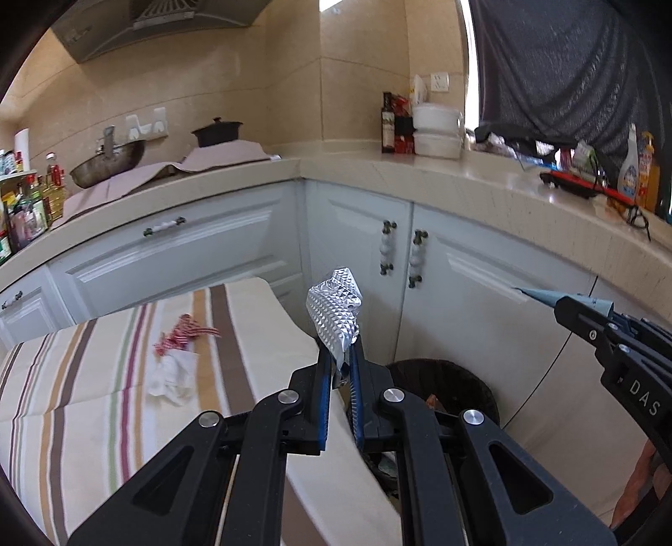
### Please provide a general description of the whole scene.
The photograph shows a kitchen with pale panelled cabinets, a curved light-coloured countertop and beige tiled walls. A table with a striped covering stands in the foreground, while cookware, bottles and other household items rest along the counter. Black mechanical gripper arms extend into the view from the lower edge.

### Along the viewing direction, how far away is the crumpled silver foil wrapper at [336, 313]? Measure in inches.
The depth at the crumpled silver foil wrapper at [336, 313] is 4.8 in.

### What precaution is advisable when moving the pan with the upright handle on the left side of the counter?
Grip it by the handle and keep it level.

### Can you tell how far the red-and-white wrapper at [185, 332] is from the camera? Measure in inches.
Along the camera's viewing axis, the red-and-white wrapper at [185, 332] is 11.2 in out.

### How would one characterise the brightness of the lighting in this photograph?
Bright and adequately lit

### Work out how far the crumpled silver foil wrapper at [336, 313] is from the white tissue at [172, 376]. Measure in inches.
The actual distance between the crumpled silver foil wrapper at [336, 313] and the white tissue at [172, 376] is close to 8.6 in.

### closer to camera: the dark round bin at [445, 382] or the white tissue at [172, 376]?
Of the dark round bin at [445, 382] and the white tissue at [172, 376], nearest the camera position is the white tissue.

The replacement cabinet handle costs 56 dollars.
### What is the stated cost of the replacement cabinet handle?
56 dollars

